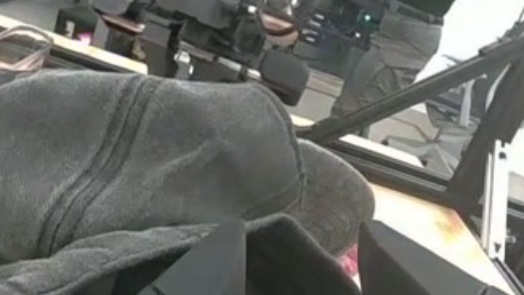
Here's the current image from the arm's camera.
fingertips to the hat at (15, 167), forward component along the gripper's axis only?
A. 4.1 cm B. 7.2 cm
B. 7.2 cm
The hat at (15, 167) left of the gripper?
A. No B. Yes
B. Yes
